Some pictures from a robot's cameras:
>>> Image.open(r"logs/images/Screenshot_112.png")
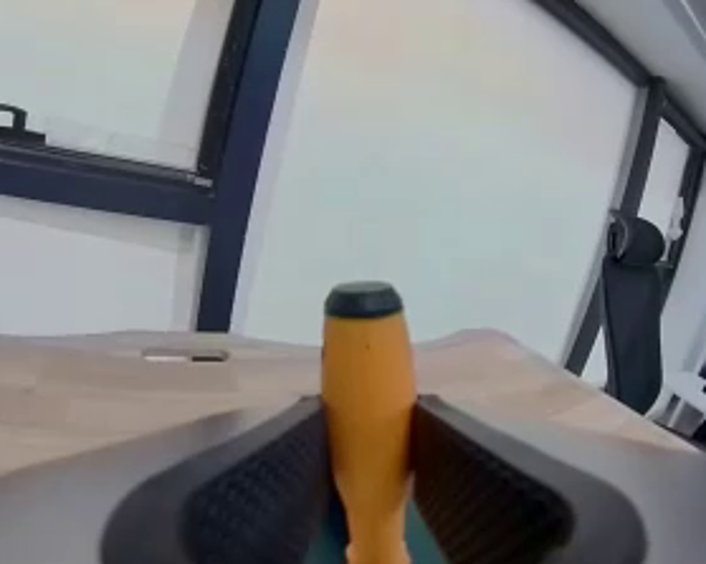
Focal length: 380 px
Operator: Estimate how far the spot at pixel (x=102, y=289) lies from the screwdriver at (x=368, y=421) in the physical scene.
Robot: 81.6 centimetres.
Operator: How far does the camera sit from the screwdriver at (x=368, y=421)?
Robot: 10.3 centimetres.
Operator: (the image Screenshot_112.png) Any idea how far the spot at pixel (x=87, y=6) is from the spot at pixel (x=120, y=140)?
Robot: 27.0 centimetres.
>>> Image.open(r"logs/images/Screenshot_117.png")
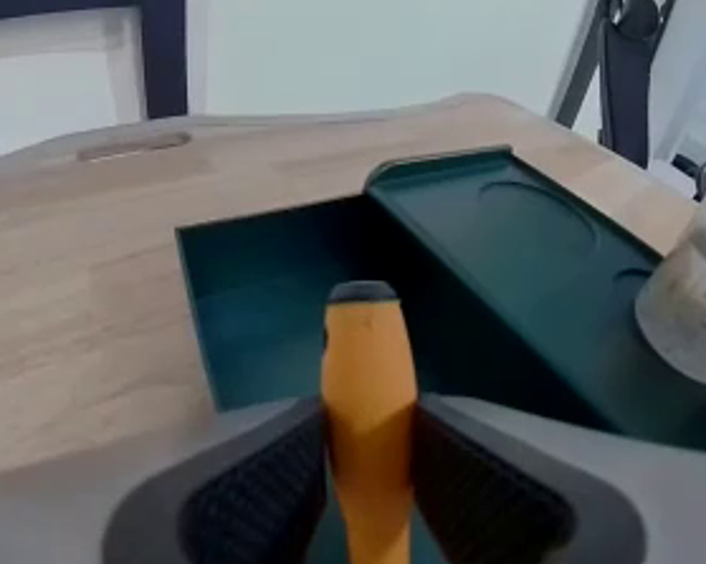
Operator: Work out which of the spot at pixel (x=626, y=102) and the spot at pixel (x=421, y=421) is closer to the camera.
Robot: The spot at pixel (x=421, y=421).
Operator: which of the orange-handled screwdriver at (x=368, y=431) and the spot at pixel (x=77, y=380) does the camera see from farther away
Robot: The spot at pixel (x=77, y=380).
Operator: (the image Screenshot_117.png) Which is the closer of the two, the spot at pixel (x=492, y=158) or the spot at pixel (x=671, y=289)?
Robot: The spot at pixel (x=671, y=289).
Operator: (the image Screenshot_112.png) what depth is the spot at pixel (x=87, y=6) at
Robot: 51.2 centimetres.
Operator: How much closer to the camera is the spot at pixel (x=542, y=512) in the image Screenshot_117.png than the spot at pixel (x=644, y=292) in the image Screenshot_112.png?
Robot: 95.0 centimetres.
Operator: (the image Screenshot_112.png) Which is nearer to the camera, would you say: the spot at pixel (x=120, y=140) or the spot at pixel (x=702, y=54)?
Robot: The spot at pixel (x=120, y=140).
